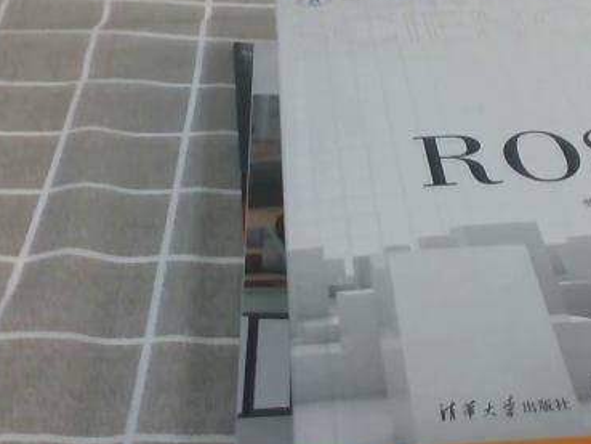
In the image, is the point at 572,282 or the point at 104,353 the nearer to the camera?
the point at 572,282

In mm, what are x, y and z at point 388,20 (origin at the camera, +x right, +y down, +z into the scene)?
(33, -71, 346)

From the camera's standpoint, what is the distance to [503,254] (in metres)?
0.24

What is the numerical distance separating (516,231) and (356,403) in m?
0.07

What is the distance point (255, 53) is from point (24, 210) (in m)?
0.11

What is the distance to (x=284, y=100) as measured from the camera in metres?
0.31

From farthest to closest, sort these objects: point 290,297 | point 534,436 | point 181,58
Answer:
point 181,58 → point 290,297 → point 534,436

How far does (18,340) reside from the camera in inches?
12.10

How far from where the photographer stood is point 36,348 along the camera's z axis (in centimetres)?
30.4

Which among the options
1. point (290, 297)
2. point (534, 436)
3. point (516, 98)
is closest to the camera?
point (534, 436)

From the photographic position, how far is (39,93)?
1.379 ft

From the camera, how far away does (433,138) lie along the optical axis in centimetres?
28.7

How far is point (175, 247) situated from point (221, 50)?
0.445 ft

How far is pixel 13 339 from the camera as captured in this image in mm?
308

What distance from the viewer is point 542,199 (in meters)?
0.26

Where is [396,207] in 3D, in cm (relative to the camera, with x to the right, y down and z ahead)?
(2.7, -0.4, 26.3)

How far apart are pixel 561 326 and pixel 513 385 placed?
22mm

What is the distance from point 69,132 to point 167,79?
0.172 ft

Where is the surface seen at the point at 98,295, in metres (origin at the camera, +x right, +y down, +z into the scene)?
(-0.064, 0.024, 0.322)

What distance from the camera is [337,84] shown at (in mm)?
314

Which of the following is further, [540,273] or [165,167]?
[165,167]

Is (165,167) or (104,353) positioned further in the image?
(165,167)

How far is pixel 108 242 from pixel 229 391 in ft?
0.28
